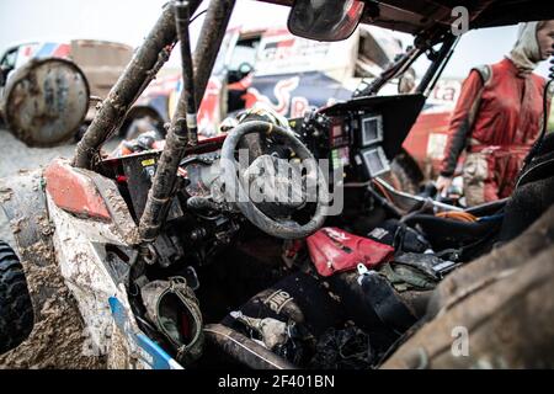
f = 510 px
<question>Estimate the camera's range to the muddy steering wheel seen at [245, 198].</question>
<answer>~132.1 cm</answer>
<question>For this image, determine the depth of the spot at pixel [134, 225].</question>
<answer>~141.7 cm</answer>
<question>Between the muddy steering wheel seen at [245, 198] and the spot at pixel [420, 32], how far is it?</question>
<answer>~105.9 cm</answer>
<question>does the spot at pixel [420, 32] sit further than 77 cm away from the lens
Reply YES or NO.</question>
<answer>YES</answer>
